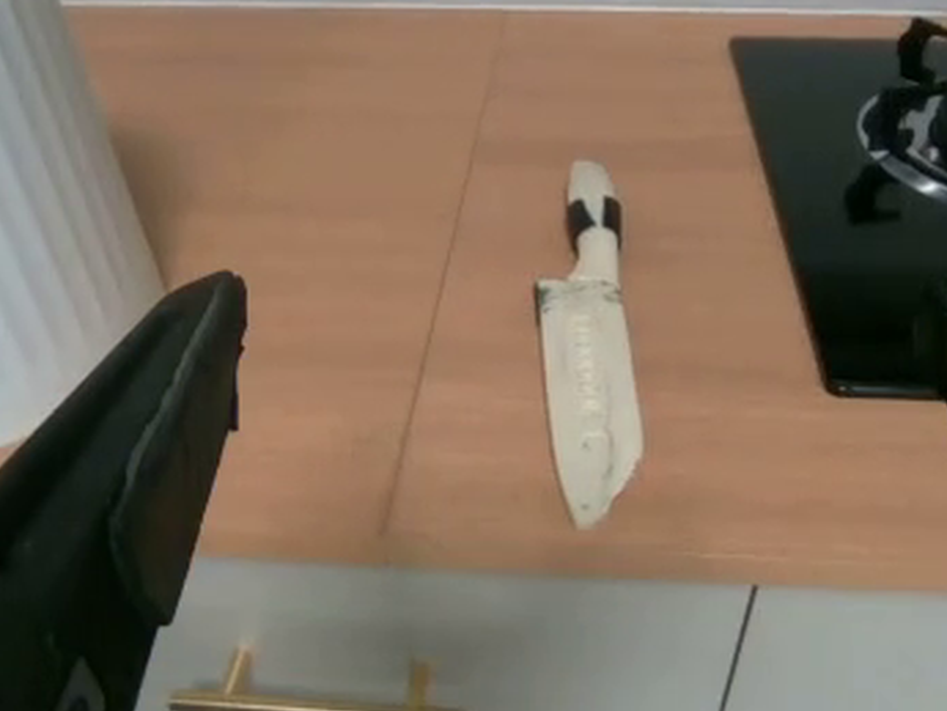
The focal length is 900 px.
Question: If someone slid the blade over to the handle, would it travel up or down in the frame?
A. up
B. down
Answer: A.

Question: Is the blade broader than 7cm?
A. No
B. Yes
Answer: A.

